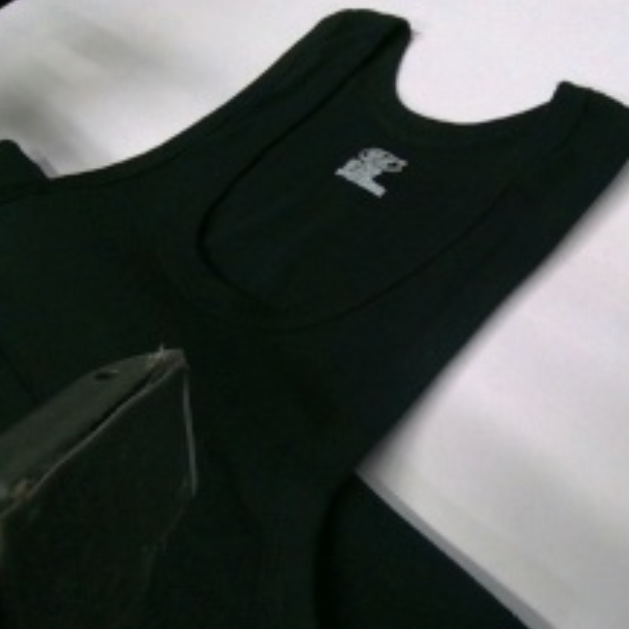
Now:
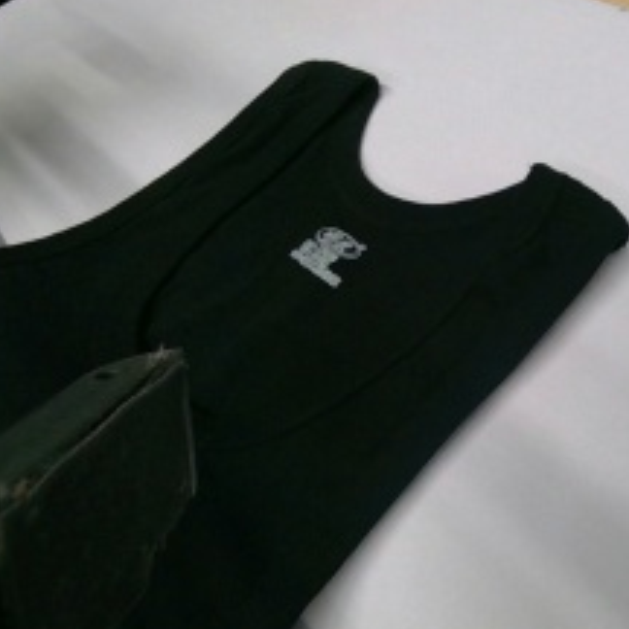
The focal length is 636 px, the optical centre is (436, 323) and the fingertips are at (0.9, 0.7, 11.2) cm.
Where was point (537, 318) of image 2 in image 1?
[569, 208]
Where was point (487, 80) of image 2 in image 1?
[513, 20]
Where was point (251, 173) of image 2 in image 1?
[295, 106]
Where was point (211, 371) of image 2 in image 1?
[267, 270]
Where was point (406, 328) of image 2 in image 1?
[449, 225]
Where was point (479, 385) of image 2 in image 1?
[518, 266]
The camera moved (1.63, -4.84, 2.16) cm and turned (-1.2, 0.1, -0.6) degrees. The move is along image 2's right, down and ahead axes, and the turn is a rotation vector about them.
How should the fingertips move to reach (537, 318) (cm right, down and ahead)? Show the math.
Same point in image 1: (569, 208)
Lens distortion: small
Corrected for the turn = (569, 208) rotated by (1.2, -0.1, 0.6) degrees = (570, 196)
Parallax in y = 196 - 318 = -122 px
Pixels from centre = 196 - 323 = -127 px
Depth = (focal length * move down - pixels from centre * move ahead) / parallax = (636 * (-4.84) - (-127) * 2.16) / (-122) = (-3078.24 - (-274.32)) / (-122) = -2803.92 / (-122) = 23.0 cm
Right of the camera = (x - centre x) * depth / focal length = (537 - 436) * 23.0 / 636 = 3.7 cm
Down from the camera = (y - centre y) * depth / focal length = (318 - 323) * 23.0 / 636 = -0.2 cm
Offset = (right, down, depth) - fingertips = (3.7, -0.2, 23.0) - (0.9, 0.7, 11.2) = (2.8, -0.9, 11.8) cm
Between the fingers? no
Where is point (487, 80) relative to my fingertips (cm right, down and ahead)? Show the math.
Same point in image 1: (513, 20)
Lens distortion: small
Corrected for the turn = (513, 20) rotated by (1.2, -0.1, 0.6) degrees = (516, 4)
Parallax in y = 4 - 80 = -76 px
Pixels from centre = 4 - 323 = -319 px
Depth = (focal length * move down - pixels from centre * move ahead) / parallax = (636 * (-4.84) - (-319) * 2.16) / (-76) = (-3078.24 - (-689.04)) / (-76) = -2389.2 / (-76) = 31.4 cm
Right of the camera = (x - centre x) * depth / focal length = (487 - 436) * 31.4 / 636 = 2.5 cm
Down from the camera = (y - centre y) * depth / focal length = (80 - 323) * 31.4 / 636 = -12.0 cm
Offset = (right, down, depth) - fingertips = (2.5, -12.0, 31.4) - (0.9, 0.7, 11.2) = (1.6, -12.7, 20.2) cm
Between the fingers? no
